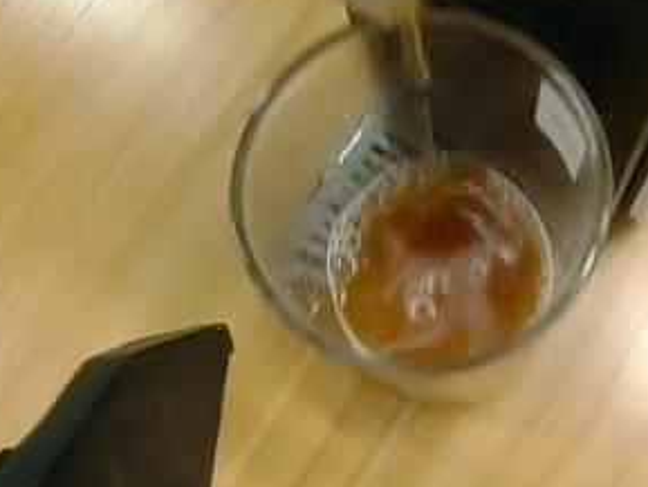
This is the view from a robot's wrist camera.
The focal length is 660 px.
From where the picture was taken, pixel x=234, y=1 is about 28.5 centimeters away.
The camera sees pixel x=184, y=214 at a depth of 26.1 centimeters.
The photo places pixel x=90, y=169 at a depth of 27.4 centimeters.
